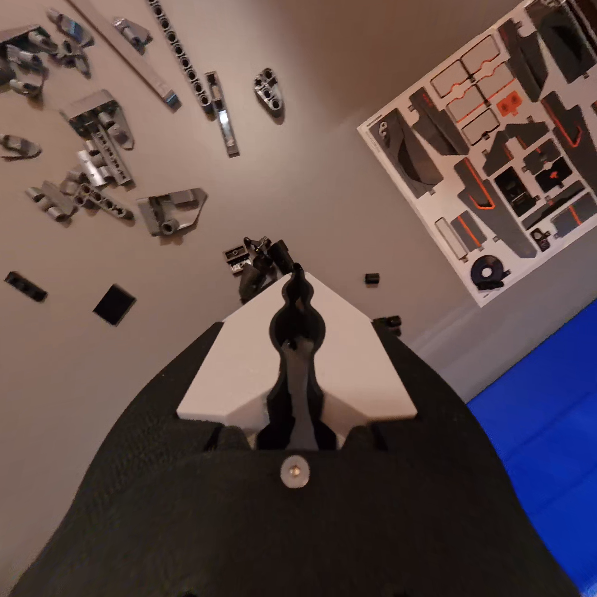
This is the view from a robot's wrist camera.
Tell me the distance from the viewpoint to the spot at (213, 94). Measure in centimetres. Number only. 15.8
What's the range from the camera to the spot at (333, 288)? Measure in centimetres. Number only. 17.5
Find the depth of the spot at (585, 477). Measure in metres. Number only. 0.102
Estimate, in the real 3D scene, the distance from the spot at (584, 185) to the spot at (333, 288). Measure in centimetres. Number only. 18.5
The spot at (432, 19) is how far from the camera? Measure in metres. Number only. 0.162
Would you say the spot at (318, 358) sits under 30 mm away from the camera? no
